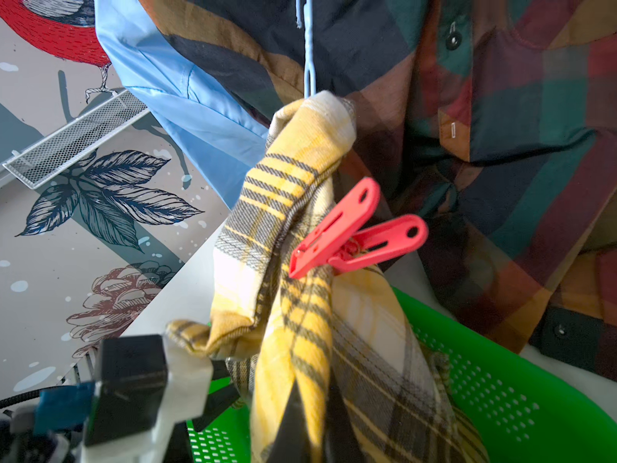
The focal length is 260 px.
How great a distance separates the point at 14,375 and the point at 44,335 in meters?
0.080

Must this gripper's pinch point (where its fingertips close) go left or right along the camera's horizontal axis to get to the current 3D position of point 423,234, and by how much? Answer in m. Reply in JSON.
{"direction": "right", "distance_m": 0.029}

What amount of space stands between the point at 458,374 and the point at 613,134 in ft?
0.714

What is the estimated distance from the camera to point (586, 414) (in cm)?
15.2

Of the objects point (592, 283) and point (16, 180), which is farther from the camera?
point (16, 180)

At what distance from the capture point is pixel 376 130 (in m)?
0.260

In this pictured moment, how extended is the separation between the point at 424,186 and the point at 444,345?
19.5 cm

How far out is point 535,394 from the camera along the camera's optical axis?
17.2 cm

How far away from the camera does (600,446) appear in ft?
0.480

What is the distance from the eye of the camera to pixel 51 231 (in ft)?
1.880

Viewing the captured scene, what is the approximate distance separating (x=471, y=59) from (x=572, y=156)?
0.116 metres

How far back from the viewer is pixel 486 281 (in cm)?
27.5

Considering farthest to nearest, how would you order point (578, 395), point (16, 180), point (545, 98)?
point (16, 180) → point (545, 98) → point (578, 395)

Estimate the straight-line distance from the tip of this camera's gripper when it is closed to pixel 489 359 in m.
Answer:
0.167

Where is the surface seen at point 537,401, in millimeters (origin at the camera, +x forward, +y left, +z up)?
(173, -154, -106)

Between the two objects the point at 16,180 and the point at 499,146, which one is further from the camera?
the point at 16,180

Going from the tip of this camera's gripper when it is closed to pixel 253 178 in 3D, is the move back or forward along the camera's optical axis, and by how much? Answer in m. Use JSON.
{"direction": "forward", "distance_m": 0.039}

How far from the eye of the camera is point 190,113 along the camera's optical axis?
0.285 m

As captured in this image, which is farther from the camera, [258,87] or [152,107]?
[152,107]

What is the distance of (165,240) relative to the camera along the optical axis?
0.737 meters

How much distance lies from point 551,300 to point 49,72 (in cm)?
91.2

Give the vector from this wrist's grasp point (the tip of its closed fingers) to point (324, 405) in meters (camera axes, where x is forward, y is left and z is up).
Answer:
(-0.028, -0.002, 0.007)

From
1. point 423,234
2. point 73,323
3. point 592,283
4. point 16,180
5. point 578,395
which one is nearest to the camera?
point 423,234

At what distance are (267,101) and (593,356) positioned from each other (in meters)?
0.364

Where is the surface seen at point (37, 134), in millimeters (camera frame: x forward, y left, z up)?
(539, 559, 185)

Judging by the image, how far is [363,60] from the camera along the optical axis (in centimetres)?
21.2

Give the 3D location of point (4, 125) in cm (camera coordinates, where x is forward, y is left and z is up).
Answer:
(50.8, 58.9, 19.0)
